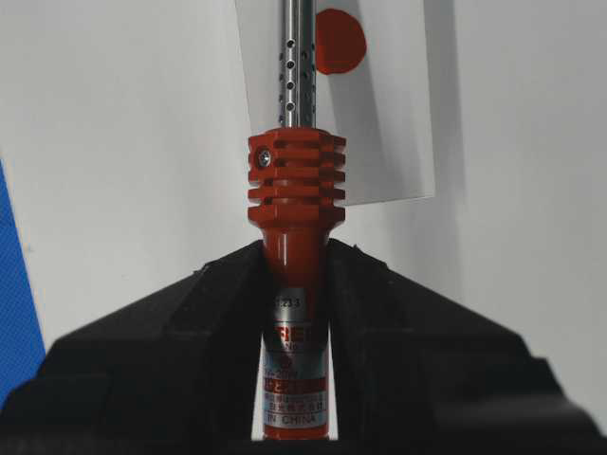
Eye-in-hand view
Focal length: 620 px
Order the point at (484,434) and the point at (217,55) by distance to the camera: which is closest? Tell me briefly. I'd say the point at (484,434).
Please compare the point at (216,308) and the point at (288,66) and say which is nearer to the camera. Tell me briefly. Should be the point at (216,308).
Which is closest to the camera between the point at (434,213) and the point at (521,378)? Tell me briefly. Should be the point at (521,378).
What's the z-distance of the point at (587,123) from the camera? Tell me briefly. Somewhere near 207 mm.
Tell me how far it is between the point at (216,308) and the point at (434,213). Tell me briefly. I get 132 mm.
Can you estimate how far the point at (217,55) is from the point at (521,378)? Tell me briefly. Straight line: 157 mm.
